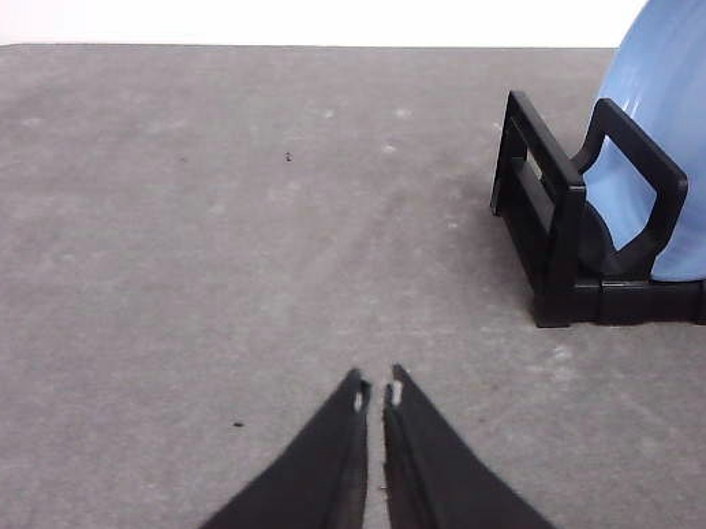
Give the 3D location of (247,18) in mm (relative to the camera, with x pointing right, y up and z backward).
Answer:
(-115, 269, -674)

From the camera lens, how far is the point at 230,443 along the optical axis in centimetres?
25.3

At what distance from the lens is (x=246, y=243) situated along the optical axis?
0.369 meters

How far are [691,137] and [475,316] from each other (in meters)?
0.163

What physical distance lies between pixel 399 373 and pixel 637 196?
18.1cm

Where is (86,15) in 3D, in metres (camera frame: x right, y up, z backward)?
(-0.287, 0.268, -0.674)

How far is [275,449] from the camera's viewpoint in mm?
251

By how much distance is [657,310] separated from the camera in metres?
0.308

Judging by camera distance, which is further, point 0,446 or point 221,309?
point 221,309

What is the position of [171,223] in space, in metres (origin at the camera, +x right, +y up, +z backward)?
(-0.112, 0.026, -0.388)

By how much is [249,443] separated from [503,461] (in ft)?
0.330

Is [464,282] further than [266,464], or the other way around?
[464,282]

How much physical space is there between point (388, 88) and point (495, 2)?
0.614 feet

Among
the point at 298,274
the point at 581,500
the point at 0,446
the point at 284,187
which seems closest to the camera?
the point at 581,500

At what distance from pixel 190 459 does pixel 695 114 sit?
31.7 cm

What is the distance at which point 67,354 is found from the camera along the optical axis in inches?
11.61

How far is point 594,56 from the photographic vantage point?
2.169ft

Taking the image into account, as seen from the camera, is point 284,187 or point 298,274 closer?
point 298,274

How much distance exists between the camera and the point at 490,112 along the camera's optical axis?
535mm

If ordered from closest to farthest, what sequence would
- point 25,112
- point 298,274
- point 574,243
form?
point 574,243 → point 298,274 → point 25,112

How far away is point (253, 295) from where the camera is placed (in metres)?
0.330

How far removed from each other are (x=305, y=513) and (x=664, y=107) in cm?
36.7

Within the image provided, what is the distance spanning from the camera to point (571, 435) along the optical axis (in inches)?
10.06
